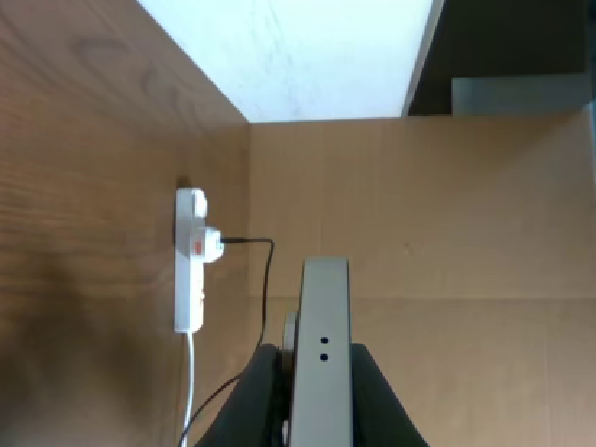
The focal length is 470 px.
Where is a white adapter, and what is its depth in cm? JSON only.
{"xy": [200, 246], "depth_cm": 66.1}
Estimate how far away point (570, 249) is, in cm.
101.1
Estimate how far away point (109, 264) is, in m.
0.503
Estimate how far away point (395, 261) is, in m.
1.074
